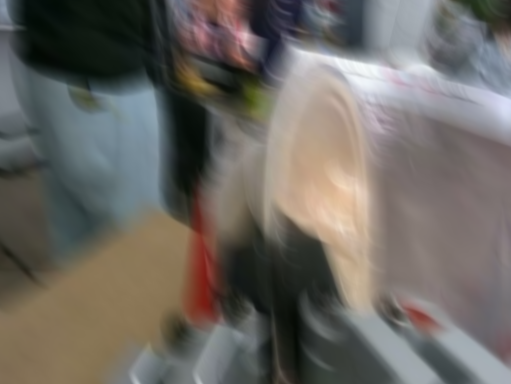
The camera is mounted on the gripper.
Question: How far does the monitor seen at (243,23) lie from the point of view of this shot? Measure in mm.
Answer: The picture puts the monitor seen at (243,23) at a depth of 1198 mm.

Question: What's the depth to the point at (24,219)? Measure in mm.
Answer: As far as I can tell, the point at (24,219) is 1833 mm from the camera.

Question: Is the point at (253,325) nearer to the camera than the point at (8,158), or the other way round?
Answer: Comparing the point at (8,158) with the point at (253,325), the nearer to the camera is the point at (253,325).

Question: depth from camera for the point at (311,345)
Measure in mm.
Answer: The estimated depth of the point at (311,345) from the camera is 91 mm.

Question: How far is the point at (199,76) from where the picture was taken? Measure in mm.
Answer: Looking through the camera, the point at (199,76) is about 1377 mm away.

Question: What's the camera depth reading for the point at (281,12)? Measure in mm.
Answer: From the viewpoint of this photo, the point at (281,12) is 1124 mm away.

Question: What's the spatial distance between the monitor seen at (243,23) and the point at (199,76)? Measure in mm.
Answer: A straight line from the monitor seen at (243,23) to the point at (199,76) would be 288 mm long.

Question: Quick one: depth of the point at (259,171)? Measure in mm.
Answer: Looking through the camera, the point at (259,171) is about 142 mm away.

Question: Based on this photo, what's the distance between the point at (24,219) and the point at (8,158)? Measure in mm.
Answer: The point at (8,158) lies at a distance from the point at (24,219) of about 651 mm.

